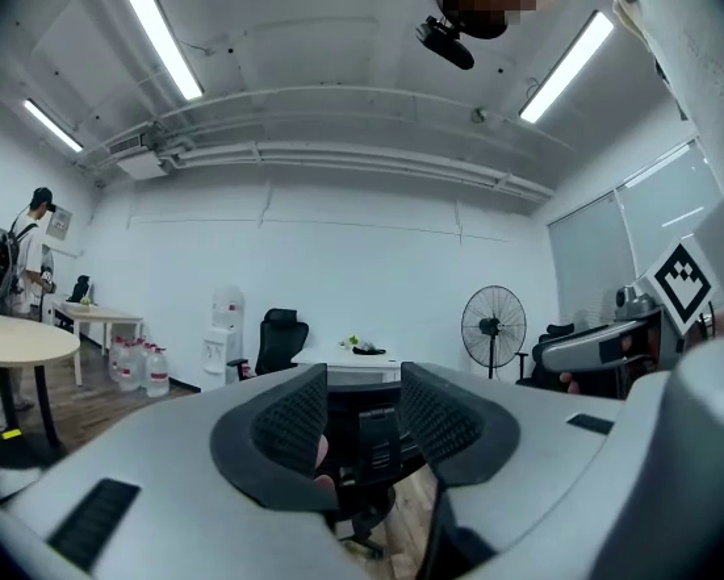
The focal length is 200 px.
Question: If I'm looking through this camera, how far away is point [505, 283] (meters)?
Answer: 2.455m

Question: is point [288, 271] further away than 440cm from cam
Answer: No

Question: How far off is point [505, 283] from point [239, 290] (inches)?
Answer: 136.6in

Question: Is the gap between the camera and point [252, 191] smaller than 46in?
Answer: No

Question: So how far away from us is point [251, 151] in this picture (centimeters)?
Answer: 192.6cm

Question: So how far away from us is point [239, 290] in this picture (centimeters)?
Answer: 216.0cm

